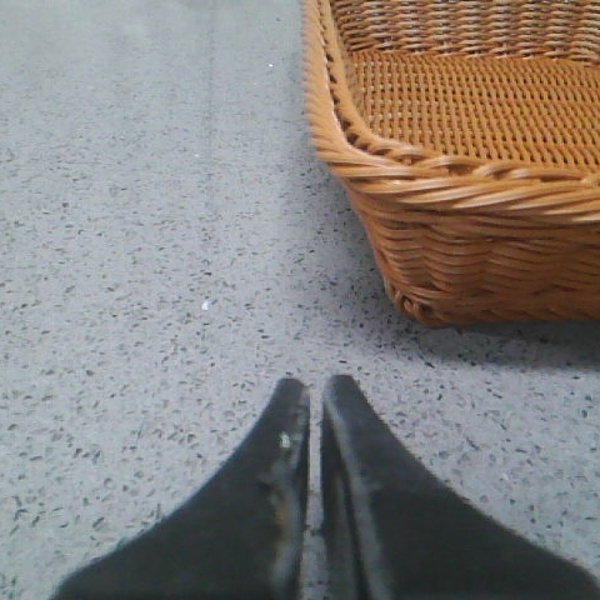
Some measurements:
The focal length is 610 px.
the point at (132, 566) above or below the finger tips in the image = below
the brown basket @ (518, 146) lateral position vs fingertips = 10.6 cm to the right
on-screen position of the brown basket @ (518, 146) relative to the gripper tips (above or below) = above
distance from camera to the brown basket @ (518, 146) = 31.2 cm
